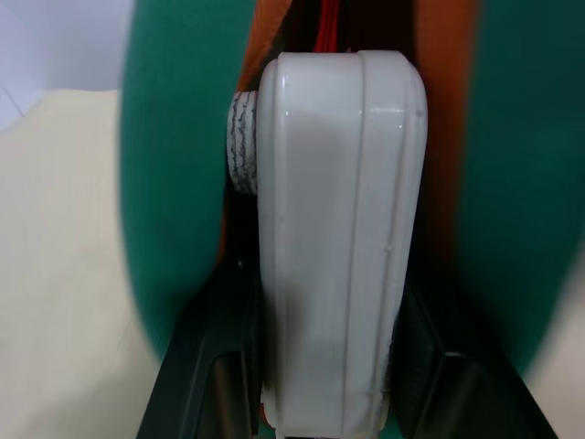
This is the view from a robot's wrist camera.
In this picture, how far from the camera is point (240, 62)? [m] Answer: Approximately 0.065 metres
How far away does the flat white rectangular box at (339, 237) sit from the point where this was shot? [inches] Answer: Approximately 2.4 inches
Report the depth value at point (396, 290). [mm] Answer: Approximately 64 millimetres
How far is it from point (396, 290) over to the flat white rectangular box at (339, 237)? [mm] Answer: Approximately 15 millimetres
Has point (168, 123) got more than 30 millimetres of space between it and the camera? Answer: Yes
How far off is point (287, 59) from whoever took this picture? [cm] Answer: Approximately 6.2 centimetres
